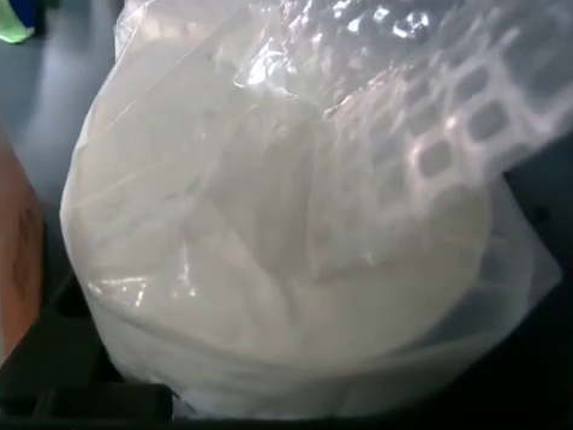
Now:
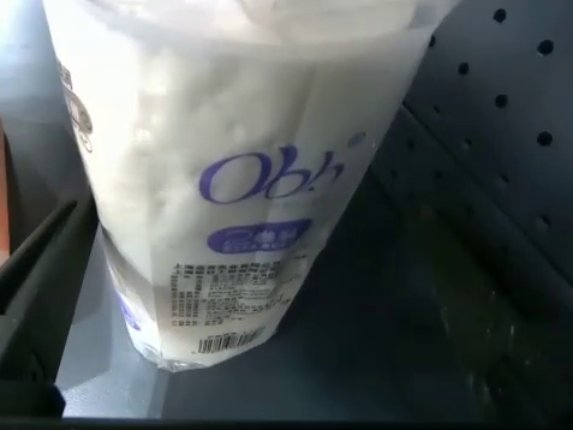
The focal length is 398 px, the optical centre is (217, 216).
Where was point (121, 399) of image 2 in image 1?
out of view
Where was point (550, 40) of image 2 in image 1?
out of view
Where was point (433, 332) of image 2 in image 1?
out of view
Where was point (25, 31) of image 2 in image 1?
[75, 113]
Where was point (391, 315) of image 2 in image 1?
out of view
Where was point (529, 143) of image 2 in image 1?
out of view
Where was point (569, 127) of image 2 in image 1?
out of view
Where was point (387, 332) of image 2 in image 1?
out of view
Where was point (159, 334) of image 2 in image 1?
out of view
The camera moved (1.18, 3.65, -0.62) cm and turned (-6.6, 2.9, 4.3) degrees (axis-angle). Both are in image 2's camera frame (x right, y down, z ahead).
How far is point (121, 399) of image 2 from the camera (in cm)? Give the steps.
Match in image 1: out of view, so can't triangulate
Depth ≈ 16.1 cm
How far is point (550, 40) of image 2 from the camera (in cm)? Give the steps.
Match in image 1: out of view, so can't triangulate
Depth ≈ 14.6 cm
